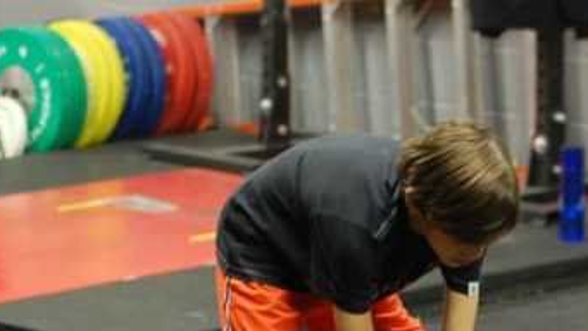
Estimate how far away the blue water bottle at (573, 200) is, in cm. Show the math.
Opposite edges: (570, 145), (571, 243)
True span ≈ 27.5 cm
Span in the image = √((571 − 570)² + (243 − 145)²) = 98 px
Focal length ≈ 2210 px
Distance from the camera = focal length × true span / span in the image = 2210 × 27.5 / 98 = 620.2 cm
